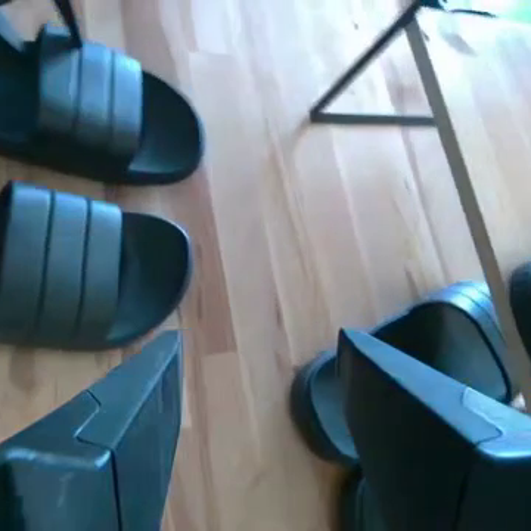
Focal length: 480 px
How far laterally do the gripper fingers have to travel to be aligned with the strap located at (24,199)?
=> From here, 127 mm to the left.
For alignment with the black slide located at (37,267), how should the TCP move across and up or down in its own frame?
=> The alignment correction needed for the black slide located at (37,267) in the tool frame is 117 mm to the left and 42 mm down.
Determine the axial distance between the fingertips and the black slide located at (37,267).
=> Something like 163 mm.
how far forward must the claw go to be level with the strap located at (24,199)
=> The strap located at (24,199): 182 mm.
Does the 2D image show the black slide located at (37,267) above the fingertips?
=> Yes.
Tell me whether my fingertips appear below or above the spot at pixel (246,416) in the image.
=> In the image, the fingertips are above the spot at pixel (246,416).
